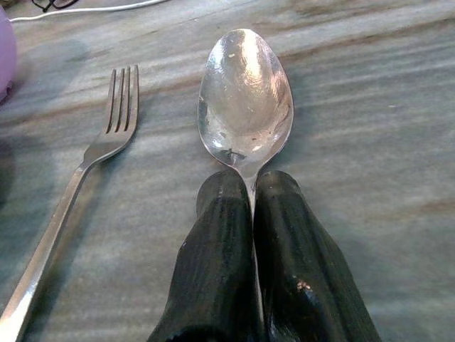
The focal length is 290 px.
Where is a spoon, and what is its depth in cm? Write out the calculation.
Position in the image: (245, 100)
Edge pixels: (198, 116), (291, 124)
Size in pixels = √((291 - 198)² + (124 - 116)²) = 93 px
Actual size ≈ 4.4 cm
Depth = focal length × actual size / size in pixels = 290 × 4.4 / 93 = 13.7 cm
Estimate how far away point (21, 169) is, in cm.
16.1
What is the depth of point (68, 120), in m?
0.181
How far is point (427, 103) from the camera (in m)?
0.116
